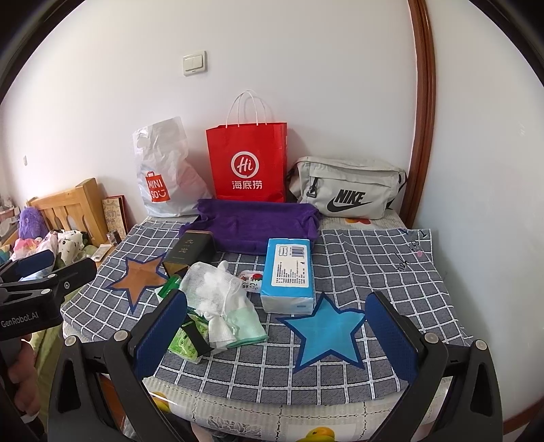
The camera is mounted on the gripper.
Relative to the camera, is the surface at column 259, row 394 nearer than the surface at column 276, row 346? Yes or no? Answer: Yes
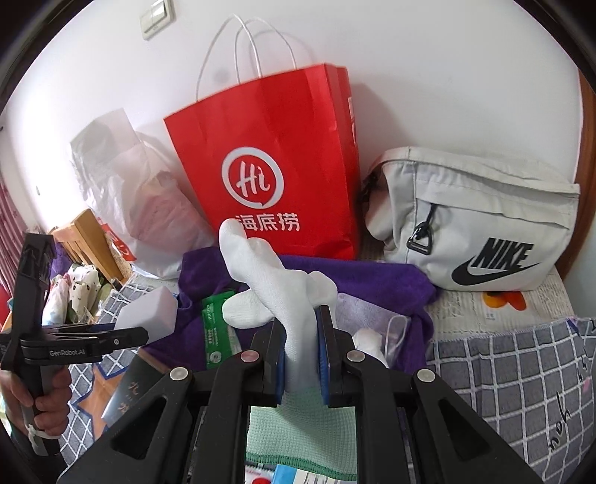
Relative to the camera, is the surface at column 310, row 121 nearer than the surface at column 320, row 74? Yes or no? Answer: No
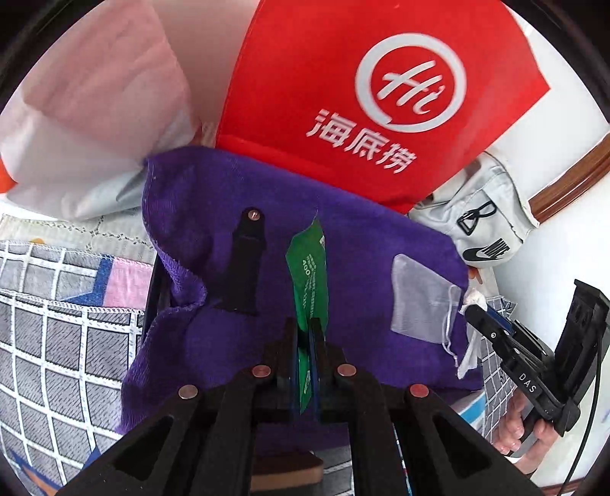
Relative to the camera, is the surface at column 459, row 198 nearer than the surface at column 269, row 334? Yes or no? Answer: No
